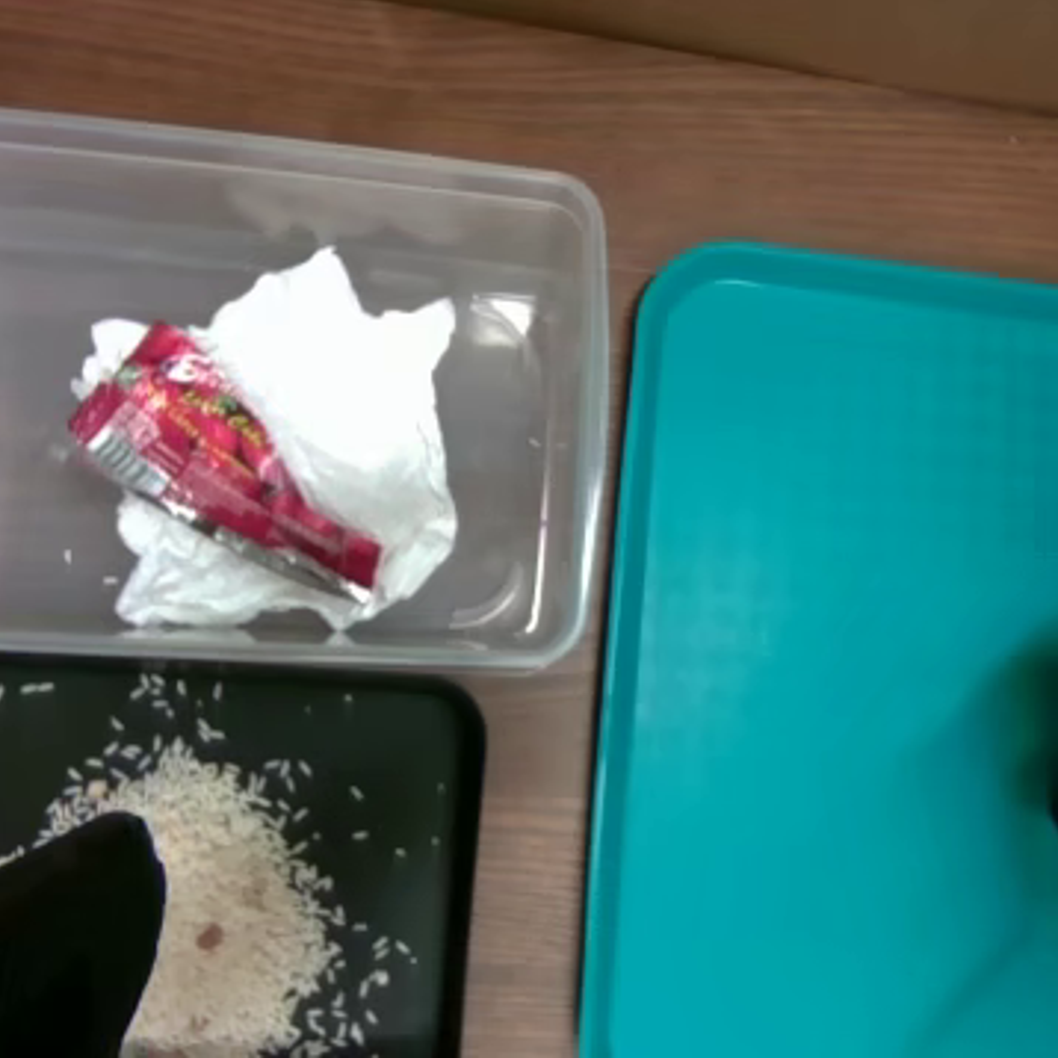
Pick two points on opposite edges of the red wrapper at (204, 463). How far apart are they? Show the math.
Actual size ≈ 11.7 cm
Edges: (115, 374), (328, 587)
Size in pixels = √((328 − 115)² + (587 − 374)²) = 301 px
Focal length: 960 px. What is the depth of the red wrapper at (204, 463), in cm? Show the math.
Depth = focal length × actual size ÷ size in pixels = 960 × 11.7 ÷ 301 = 37.3 cm
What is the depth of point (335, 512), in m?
0.408
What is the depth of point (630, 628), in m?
0.444
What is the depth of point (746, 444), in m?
0.466
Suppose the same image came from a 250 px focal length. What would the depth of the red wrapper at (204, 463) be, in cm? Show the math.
Depth = focal length × actual size ÷ size in pixels = 250 × 11.7 ÷ 301 = 9.7 cm
